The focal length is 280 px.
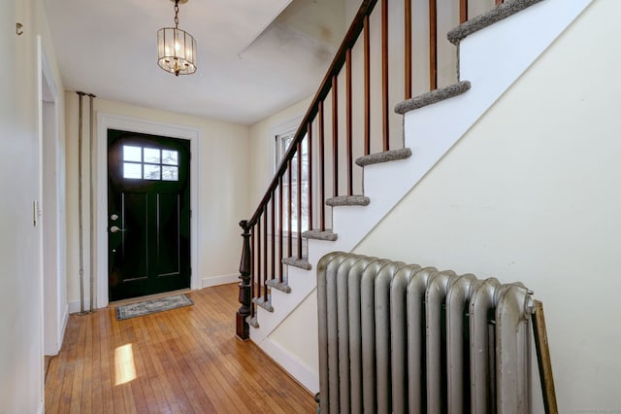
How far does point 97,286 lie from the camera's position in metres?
3.22

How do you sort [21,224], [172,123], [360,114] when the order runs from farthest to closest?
[172,123], [360,114], [21,224]

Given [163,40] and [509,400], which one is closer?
[509,400]

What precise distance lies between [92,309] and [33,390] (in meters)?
2.11

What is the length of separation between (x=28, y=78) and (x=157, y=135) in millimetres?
2349

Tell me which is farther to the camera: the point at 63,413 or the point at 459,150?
the point at 63,413

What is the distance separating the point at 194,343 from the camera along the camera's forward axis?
2385 mm

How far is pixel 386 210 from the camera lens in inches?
50.8

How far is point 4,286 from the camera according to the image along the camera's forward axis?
97cm

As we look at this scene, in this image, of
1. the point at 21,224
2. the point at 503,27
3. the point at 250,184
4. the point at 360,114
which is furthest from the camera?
the point at 250,184

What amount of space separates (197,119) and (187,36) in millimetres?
2266

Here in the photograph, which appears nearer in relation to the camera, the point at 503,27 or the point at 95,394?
the point at 503,27

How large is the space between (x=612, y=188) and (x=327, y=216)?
7.13ft

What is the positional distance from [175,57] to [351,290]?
175cm

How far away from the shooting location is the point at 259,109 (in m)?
3.67

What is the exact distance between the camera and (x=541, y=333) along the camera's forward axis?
2.59 feet

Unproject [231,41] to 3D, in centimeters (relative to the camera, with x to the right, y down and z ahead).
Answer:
(-62, -129, 215)

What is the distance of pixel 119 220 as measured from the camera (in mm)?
3375

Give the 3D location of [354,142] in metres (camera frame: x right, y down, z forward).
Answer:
(0.38, -0.55, 2.35)

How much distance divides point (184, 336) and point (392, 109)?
263cm

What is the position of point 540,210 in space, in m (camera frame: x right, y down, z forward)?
(0.74, 0.01, 0.89)

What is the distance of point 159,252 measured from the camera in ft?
12.0

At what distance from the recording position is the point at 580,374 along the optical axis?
0.84 meters
